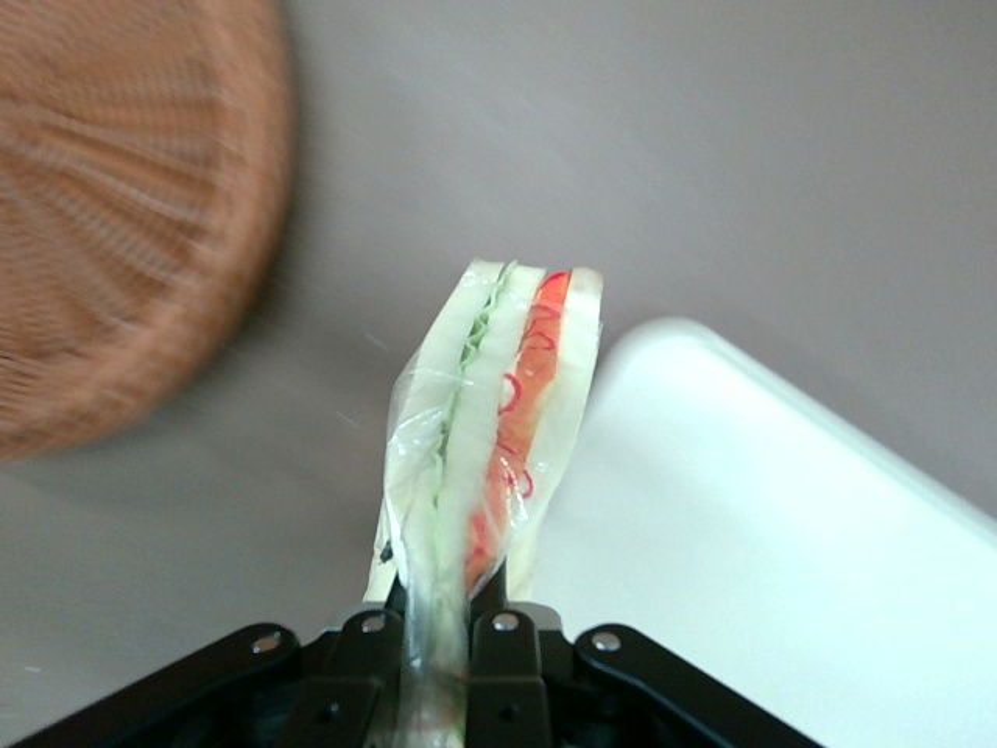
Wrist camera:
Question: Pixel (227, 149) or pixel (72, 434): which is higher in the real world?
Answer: pixel (72, 434)

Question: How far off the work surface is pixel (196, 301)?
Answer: 4.3 cm

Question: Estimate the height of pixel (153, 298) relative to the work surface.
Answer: 1.5 cm

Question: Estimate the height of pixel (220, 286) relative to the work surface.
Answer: 5.1 cm

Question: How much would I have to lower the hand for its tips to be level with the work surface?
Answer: 14.8 cm

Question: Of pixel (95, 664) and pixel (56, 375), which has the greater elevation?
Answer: pixel (56, 375)

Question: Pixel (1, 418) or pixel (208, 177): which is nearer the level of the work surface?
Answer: pixel (208, 177)

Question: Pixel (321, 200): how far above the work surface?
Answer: 0.0 cm

